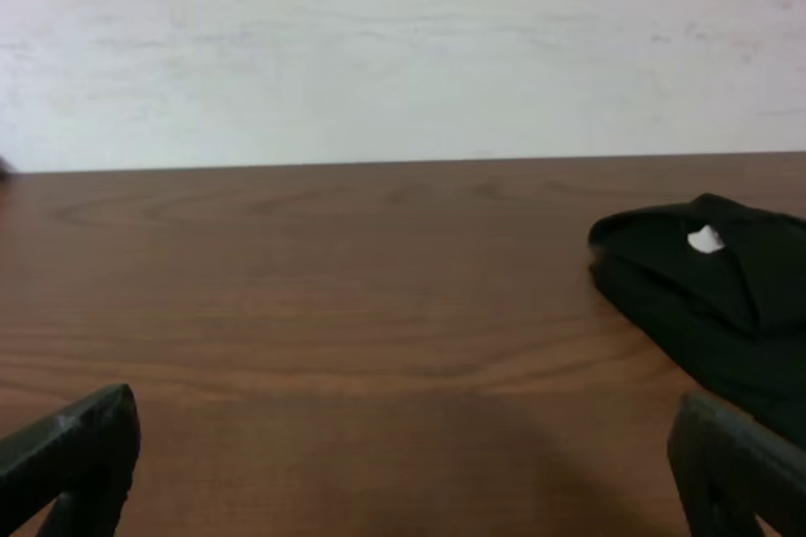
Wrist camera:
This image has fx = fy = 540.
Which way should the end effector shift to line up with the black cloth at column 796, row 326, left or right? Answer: right
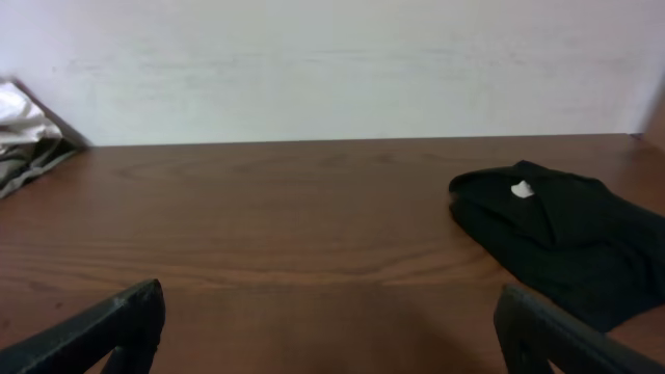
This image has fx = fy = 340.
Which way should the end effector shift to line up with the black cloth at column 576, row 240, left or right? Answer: right
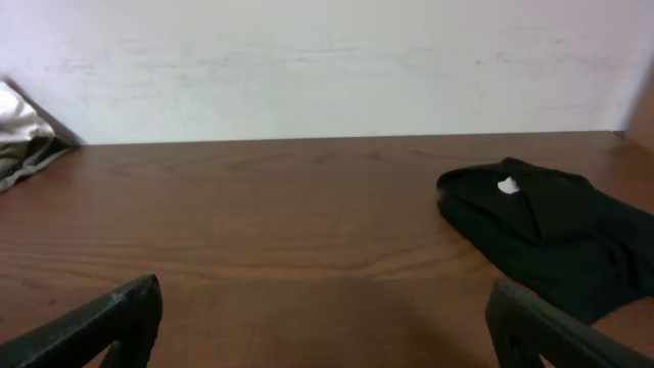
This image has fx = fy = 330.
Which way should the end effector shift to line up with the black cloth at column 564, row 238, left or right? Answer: right
